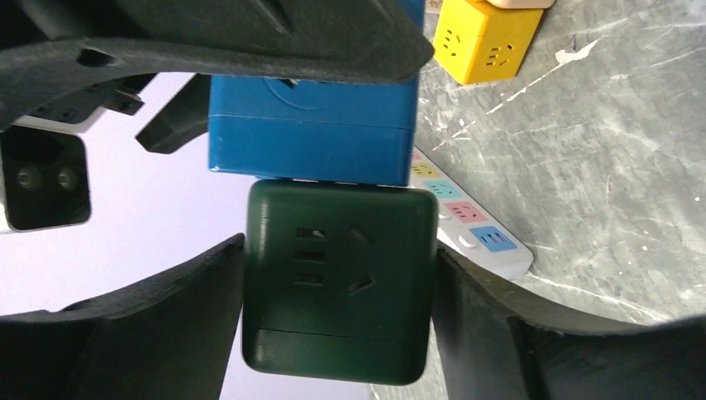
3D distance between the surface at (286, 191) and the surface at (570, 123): 27.0 cm
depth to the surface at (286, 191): 10.2 cm
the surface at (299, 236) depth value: 10.2 cm
